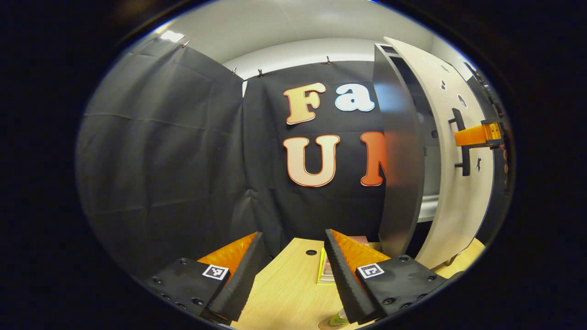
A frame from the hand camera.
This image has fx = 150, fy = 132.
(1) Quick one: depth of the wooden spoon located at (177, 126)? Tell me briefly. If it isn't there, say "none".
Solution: none
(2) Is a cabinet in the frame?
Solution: Yes
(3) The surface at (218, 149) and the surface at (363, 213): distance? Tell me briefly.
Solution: The distance is about 33 in.
